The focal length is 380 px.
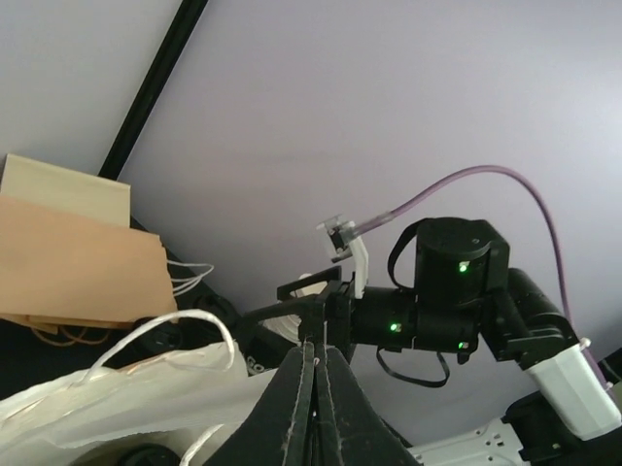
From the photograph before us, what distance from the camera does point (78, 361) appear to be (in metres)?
0.535

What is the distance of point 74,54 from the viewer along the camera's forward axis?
2.034 feet

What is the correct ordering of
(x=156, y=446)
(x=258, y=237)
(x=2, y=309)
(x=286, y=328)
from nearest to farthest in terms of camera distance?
(x=286, y=328), (x=156, y=446), (x=2, y=309), (x=258, y=237)

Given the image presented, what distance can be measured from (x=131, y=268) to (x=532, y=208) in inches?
27.66

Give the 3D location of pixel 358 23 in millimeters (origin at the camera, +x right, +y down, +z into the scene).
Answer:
(80, -371, 664)

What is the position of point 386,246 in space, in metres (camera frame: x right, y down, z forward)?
(0.144, 0.022, 0.747)

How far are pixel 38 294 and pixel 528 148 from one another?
77.9cm

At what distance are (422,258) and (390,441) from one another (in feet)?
0.884

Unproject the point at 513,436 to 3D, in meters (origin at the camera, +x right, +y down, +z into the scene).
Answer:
(0.251, 0.252, 0.470)

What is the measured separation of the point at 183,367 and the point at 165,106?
671 millimetres

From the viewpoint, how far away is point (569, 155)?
615 millimetres

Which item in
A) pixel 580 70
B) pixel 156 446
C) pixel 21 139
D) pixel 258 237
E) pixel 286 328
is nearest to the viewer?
pixel 286 328

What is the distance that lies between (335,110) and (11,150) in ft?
1.890

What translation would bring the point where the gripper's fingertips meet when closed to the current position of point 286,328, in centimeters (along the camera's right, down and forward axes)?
(-2.4, 5.2, 25.1)

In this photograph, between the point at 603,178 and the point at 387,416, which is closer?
the point at 603,178

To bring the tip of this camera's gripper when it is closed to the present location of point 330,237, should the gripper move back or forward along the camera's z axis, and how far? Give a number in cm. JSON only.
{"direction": "forward", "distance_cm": 25.4}

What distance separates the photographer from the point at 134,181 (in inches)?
35.21

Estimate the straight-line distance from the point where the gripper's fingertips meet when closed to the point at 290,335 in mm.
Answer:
255

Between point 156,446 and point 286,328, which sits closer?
point 286,328

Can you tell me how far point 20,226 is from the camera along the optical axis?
563 mm

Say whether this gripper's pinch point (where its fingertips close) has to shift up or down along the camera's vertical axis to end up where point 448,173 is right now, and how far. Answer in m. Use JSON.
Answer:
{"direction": "up", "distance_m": 0.144}

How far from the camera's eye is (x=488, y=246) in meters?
0.296

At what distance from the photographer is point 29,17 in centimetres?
52.6

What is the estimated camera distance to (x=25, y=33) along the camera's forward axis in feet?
1.759

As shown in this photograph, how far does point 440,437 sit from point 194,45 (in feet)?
3.206

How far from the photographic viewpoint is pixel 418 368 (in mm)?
789

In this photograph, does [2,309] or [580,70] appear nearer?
[2,309]
